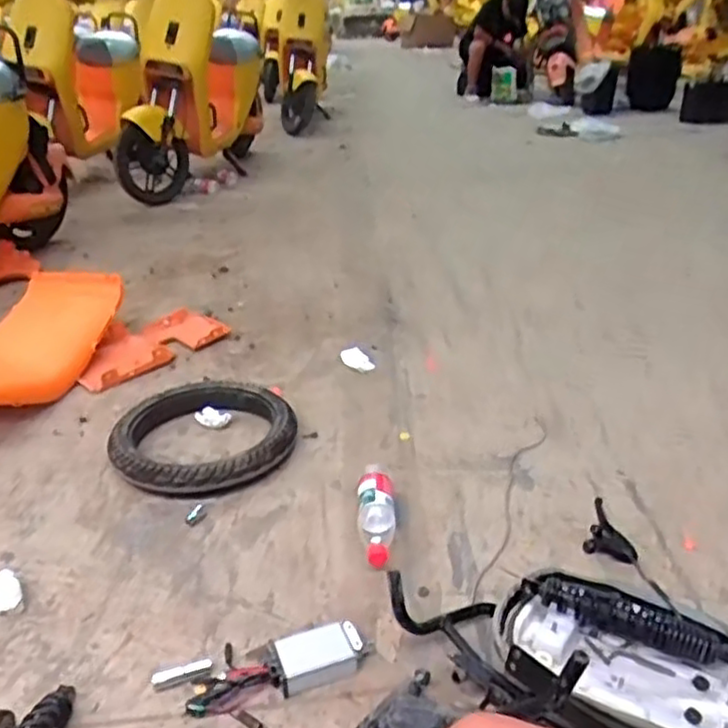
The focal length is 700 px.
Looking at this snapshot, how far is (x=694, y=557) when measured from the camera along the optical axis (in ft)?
3.757

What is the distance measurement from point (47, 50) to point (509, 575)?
2404 mm

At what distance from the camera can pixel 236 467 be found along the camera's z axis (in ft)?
4.306

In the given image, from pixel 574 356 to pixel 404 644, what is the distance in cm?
94.5

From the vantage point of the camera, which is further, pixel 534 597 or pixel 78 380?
pixel 78 380

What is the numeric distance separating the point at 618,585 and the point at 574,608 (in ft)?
0.430

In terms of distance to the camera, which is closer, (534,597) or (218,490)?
(534,597)

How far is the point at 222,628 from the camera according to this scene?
105.7cm

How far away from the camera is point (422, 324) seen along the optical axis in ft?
6.156

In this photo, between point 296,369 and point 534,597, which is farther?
point 296,369

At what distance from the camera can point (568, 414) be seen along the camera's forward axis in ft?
4.996

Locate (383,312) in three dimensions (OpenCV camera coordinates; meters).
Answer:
(0.055, -0.145, 1.979)

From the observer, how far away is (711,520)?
1.207 m

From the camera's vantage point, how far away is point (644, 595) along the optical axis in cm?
107.1

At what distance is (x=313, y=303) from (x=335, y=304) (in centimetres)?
6.4

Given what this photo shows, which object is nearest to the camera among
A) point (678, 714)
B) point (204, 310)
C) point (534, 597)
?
point (678, 714)

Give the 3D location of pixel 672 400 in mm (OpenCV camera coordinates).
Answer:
(665, 79, 1513)

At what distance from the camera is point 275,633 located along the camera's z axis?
106.5cm

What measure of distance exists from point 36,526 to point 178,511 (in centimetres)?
25.0

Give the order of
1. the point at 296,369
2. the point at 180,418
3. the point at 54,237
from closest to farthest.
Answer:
the point at 180,418, the point at 296,369, the point at 54,237

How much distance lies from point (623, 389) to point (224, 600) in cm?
97.6

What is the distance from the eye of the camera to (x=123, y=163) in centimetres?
267.3

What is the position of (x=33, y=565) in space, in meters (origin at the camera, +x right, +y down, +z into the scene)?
(-0.551, 0.336, 1.170)
